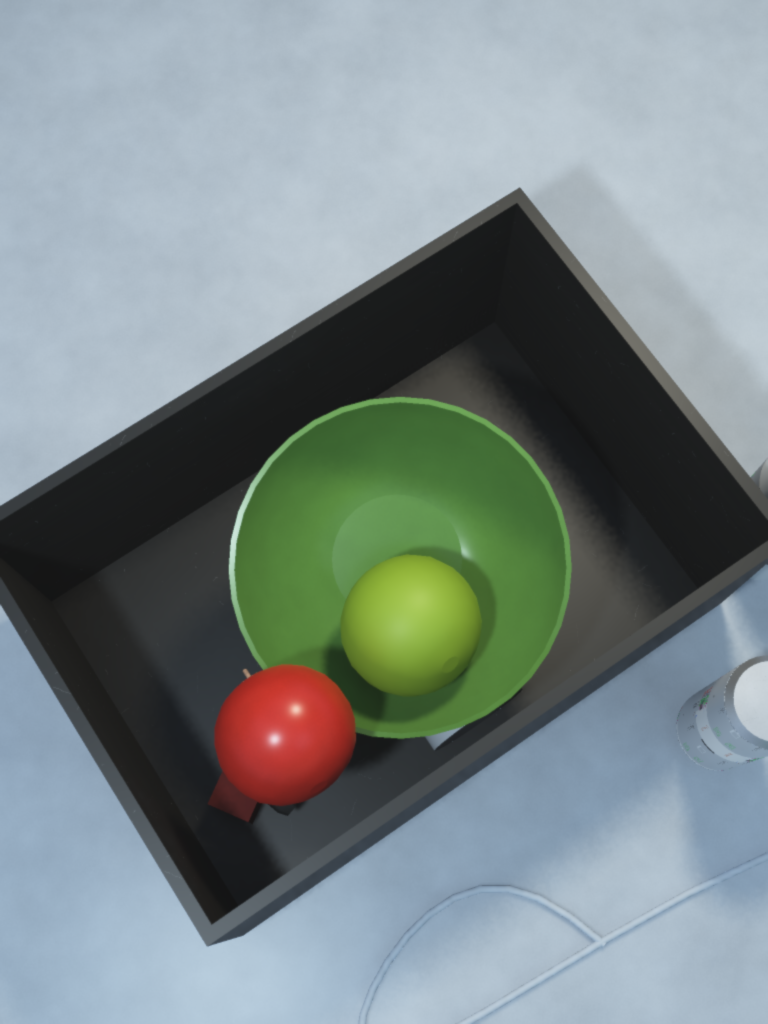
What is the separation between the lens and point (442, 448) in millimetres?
768

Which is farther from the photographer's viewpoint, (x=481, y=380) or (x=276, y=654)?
(x=481, y=380)

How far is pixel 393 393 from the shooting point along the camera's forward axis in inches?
35.86

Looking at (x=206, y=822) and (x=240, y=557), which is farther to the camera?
(x=206, y=822)

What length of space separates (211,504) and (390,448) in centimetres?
17.2

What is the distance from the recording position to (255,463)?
878 mm

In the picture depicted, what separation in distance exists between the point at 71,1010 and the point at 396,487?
0.380m

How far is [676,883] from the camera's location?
82.0 cm

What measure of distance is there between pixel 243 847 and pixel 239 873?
0.053 feet

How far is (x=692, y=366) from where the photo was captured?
919 mm

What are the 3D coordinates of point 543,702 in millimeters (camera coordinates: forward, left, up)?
(683, -84, -100)

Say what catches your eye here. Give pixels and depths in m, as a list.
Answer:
- can [728,718]: 0.721 m

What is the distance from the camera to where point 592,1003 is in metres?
0.800

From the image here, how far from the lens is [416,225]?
95.1cm

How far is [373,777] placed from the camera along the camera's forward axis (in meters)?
0.836

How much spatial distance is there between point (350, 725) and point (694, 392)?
382 mm

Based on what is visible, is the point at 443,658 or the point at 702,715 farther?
the point at 702,715

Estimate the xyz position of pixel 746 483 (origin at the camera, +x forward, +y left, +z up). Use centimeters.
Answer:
(71.6, -20.1, 1.6)
